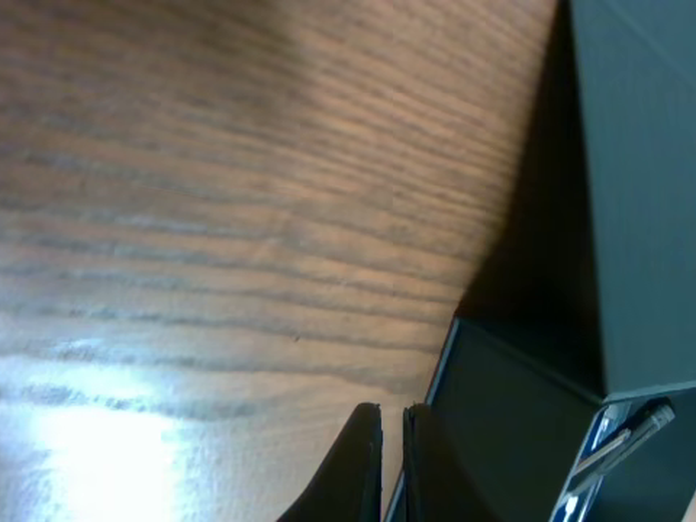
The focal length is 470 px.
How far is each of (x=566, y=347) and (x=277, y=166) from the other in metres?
0.151

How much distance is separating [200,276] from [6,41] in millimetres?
76

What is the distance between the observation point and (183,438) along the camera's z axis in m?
0.173

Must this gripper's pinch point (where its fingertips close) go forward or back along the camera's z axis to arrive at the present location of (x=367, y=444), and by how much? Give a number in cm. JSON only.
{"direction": "back", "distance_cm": 2.0}

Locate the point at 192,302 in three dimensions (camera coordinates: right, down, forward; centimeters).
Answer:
(-5.0, 1.3, 15.9)

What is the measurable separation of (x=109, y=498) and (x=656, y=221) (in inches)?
9.68

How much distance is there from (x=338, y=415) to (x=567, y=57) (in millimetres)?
196

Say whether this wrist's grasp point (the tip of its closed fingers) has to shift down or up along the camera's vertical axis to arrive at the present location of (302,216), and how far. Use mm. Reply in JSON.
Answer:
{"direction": "up", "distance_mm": 49}

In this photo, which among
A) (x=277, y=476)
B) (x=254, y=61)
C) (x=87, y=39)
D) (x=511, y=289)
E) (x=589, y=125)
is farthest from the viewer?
(x=511, y=289)

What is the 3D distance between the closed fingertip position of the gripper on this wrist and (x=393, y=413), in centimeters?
13.9

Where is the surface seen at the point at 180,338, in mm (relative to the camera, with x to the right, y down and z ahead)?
(-54, 25, 160)

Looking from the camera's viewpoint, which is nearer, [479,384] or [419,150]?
[419,150]

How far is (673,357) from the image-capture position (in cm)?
19.1

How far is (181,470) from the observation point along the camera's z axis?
0.177 meters

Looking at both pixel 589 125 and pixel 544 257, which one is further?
pixel 544 257

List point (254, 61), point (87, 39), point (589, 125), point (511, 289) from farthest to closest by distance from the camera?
point (511, 289), point (589, 125), point (254, 61), point (87, 39)

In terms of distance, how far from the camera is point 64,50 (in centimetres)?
12.2

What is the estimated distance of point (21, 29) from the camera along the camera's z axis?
0.117 metres

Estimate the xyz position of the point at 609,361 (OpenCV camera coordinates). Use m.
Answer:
(0.096, 0.037, 0.164)

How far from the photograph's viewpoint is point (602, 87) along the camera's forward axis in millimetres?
194

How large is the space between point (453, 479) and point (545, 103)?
20.0cm

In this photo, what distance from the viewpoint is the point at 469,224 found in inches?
8.35

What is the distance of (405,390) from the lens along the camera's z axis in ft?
0.741

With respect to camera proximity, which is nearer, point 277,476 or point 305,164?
point 305,164

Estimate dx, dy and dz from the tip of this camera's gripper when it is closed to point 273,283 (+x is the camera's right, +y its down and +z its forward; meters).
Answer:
(-0.035, -0.026, 0.077)

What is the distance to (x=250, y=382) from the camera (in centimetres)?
17.9

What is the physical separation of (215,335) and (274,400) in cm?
4.0
